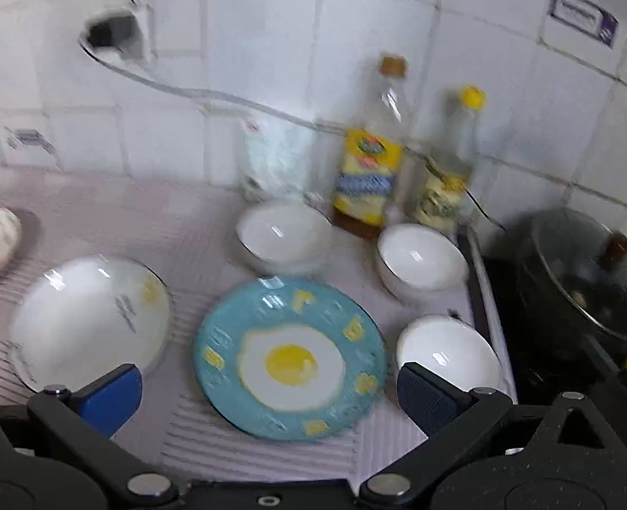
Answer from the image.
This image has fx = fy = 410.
Question: From the camera, how far is pixel <329, 448>?
A) 59.6 centimetres
B) 149.6 centimetres
C) 94.4 centimetres
D) 37.6 centimetres
Answer: D) 37.6 centimetres

Question: Which one is less deep in the scene, pixel <134, 356> or pixel <331, 149>?
A) pixel <331, 149>
B) pixel <134, 356>
Answer: B) pixel <134, 356>

Question: Would you say pixel <150, 223> is behind pixel <55, 374>, depth-wise, from the camera's view?
A) No
B) Yes
Answer: B) Yes

Question: What's the depth to pixel <171, 237>?
A) 122.5 centimetres
B) 56.5 centimetres
Answer: B) 56.5 centimetres

Question: How far is pixel <134, 356> away from pixel <329, 448>?
A) 98.1 centimetres
B) 23.6 centimetres
C) 200.0 centimetres
D) 48.1 centimetres
Answer: B) 23.6 centimetres

Question: Estimate the distance from the camera to pixel <543, 153>.
A) 57.9 centimetres
B) 106.3 centimetres
Answer: A) 57.9 centimetres

Question: How far is pixel <543, 153> from pixel <150, 223>?
A) 21.0 centimetres
B) 36.7 centimetres
C) 111.5 centimetres
D) 64.0 centimetres
Answer: D) 64.0 centimetres

